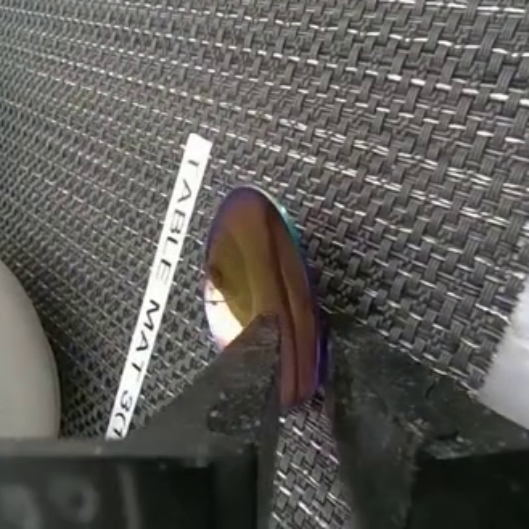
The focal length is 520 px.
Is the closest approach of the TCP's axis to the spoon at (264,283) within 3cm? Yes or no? Yes.
